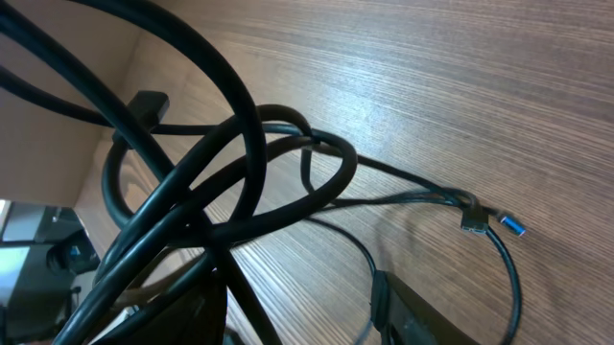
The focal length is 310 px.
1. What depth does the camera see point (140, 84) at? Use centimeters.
66.3 centimeters.
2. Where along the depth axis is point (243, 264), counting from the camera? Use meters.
0.418 meters.
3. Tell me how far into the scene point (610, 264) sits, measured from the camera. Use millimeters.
219 millimeters.
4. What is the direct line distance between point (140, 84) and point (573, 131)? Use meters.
0.718 meters.
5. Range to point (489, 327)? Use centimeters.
25.3 centimeters.
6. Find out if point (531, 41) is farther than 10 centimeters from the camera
Yes.
